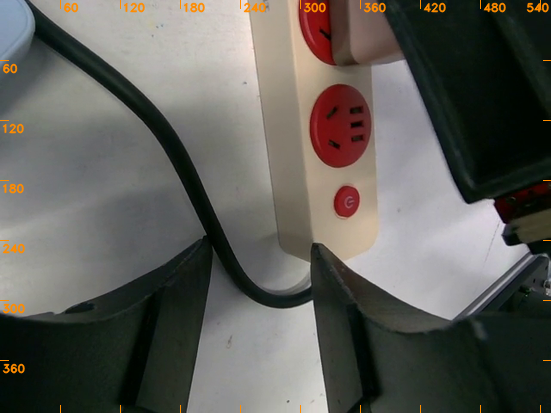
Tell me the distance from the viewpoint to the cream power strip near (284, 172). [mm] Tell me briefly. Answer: Estimated at 161 mm.
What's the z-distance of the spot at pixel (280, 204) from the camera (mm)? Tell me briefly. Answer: Approximately 171 mm.
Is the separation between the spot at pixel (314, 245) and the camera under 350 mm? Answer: Yes
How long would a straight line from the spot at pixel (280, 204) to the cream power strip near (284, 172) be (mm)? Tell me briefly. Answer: Best guess: 18 mm.
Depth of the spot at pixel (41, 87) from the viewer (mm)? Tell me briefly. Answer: 110 mm from the camera.
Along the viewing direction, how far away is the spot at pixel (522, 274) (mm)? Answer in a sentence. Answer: It's 395 mm away.
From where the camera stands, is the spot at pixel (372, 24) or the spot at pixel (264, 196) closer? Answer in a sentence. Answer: The spot at pixel (372, 24) is closer to the camera.
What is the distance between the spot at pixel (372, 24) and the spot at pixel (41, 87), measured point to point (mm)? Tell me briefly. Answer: Around 113 mm, point to point.
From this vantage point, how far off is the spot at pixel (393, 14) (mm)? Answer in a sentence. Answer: Its depth is about 97 mm.
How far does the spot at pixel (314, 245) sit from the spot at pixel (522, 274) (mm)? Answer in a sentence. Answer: That's roughly 377 mm.
